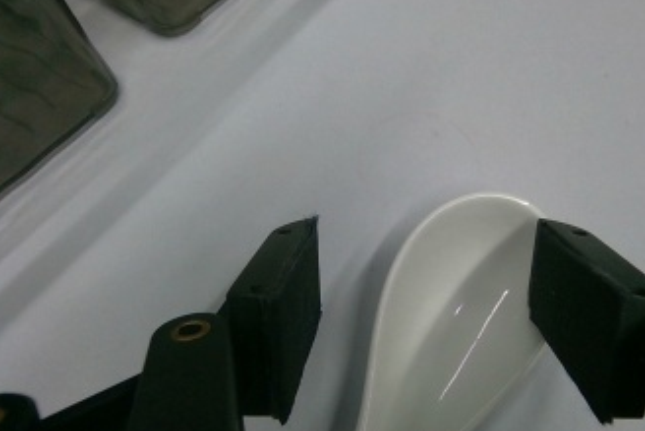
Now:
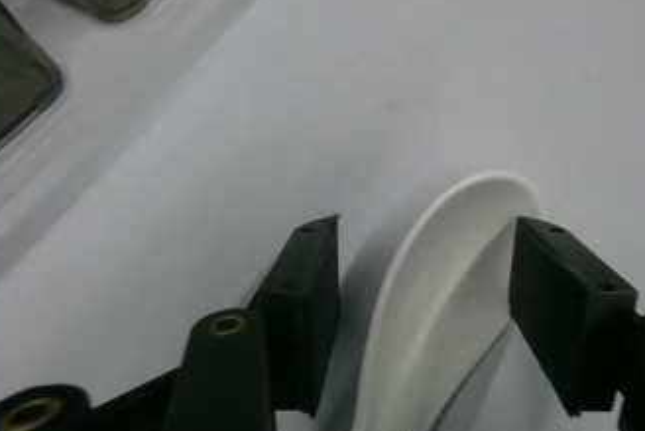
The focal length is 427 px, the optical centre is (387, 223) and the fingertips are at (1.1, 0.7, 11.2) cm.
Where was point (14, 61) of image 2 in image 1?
[75, 69]
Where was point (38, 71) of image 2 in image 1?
[96, 80]
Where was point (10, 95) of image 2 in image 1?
[69, 102]
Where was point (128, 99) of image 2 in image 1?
[180, 113]
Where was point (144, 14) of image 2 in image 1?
[199, 30]
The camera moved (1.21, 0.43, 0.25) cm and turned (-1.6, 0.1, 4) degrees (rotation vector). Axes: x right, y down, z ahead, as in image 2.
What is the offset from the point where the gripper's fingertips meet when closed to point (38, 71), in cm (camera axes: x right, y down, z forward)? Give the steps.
In image 1: (96, 80)
Lens distortion: small
With the camera's turn undone = (96, 80) rotated by (1.6, -0.1, -4) degrees = (82, 87)
Parallax in x = 82 − 38 = 44 px
Pixels from centre = 82 − 387 = -305 px
Depth = (focal length × move right − pixels from centre × move ahead) / parallax = (427 × 1.21 − (-305) × 0.25) / 44 = (516.67 − (-76.25)) / 44 = 592.92 / 44 = 13.5 cm
Right of the camera ≈ -11.2 cm
Down from the camera ≈ -4.9 cm
From the fingertips = (right, down, depth) − fingertips = (-11.2, -4.9, 13.5) − (1.1, 0.7, 11.2) = (-12.3, -5.6, 2.3) cm
Is that point where the fingertips would close? no
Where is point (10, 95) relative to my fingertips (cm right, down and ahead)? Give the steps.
In image 1: (69, 102)
Lens distortion: small
With the camera's turn undone = (69, 102) rotated by (1.6, -0.1, -4) degrees = (57, 112)
Parallax in x = 57 − 10 = 47 px
Pixels from centre = 57 − 387 = -330 px
Depth = (focal length × move right − pixels from centre × move ahead) / parallax = (427 × 1.21 − (-330) × 0.25) / 47 = (516.67 − (-82.5)) / 47 = 599.17 / 47 = 12.7 cm
Right of the camera = (x − centre x) × depth / focal length = (10 − 387) × 12.7 / 427 = -11.2 cm
Down from the camera = (y − centre y) × depth / focal length = (95 − 223) × 12.7 / 427 = -3.8 cm
From the fingertips = (right, down, depth) − fingertips = (-11.2, -3.8, 12.7) − (1.1, 0.7, 11.2) = (-12.3, -4.5, 1.5) cm
Is that point where the fingertips would close? no
